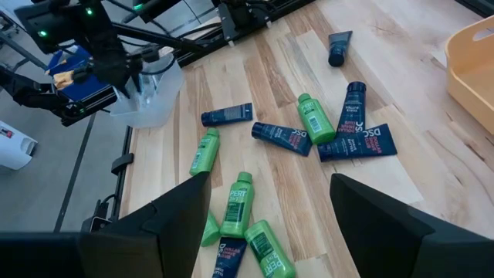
[request] Determine the length of the green bottle at pixel 237,202.
[A] 1.2 in [B] 3.9 in [C] 2.2 in
[reply] B
[request] Set the gripper width for the green bottle at pixel 237,202: how wide is it?
[A] 0.8 in [B] 1.4 in
[reply] B
[request] Next, the distance between the navy tubes at pixel 356,144 and the green bottle at pixel 237,202.
[A] 4.8 in [B] 7.6 in [C] 11.8 in [D] 18.5 in
[reply] B
